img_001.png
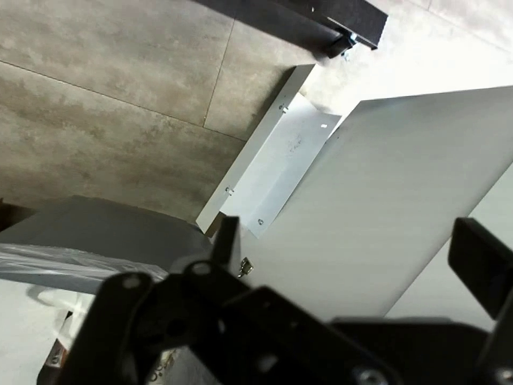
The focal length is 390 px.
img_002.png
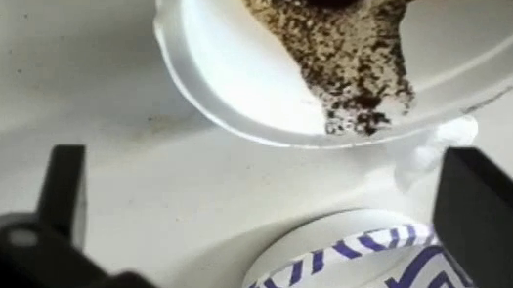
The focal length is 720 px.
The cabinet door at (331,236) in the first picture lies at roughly 0.569 m from the camera.
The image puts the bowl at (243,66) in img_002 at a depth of 0.218 m.
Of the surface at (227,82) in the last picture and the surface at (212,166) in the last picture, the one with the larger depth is the surface at (212,166) in the last picture.
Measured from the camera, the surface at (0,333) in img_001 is 0.485 m away.
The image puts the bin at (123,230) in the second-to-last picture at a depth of 0.615 m.
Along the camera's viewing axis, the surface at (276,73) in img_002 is 0.228 m out.
